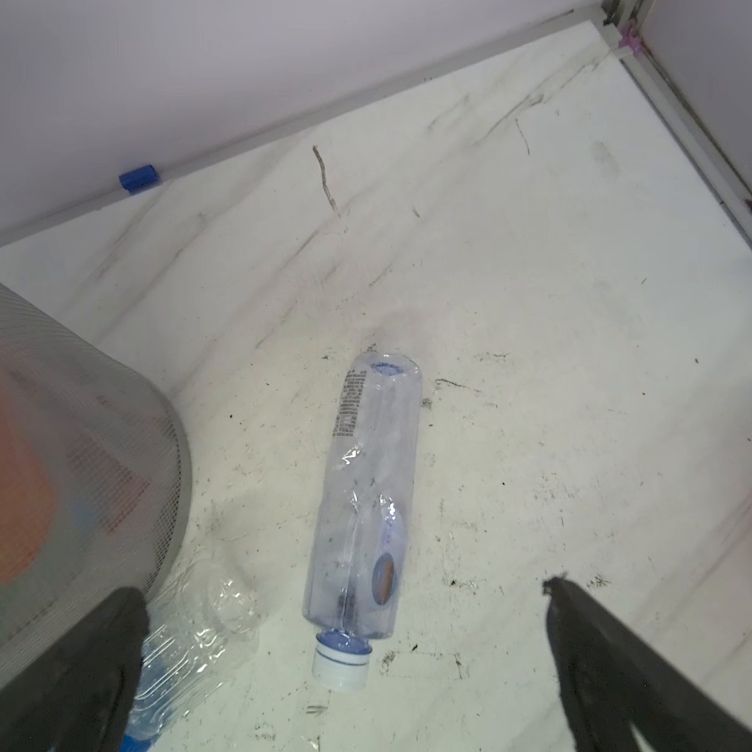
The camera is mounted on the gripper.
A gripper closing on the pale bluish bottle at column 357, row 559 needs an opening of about 5.5 centimetres.
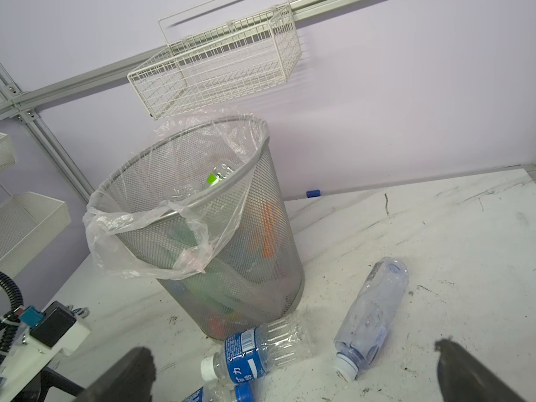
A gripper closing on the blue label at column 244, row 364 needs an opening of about 4.7 centimetres.
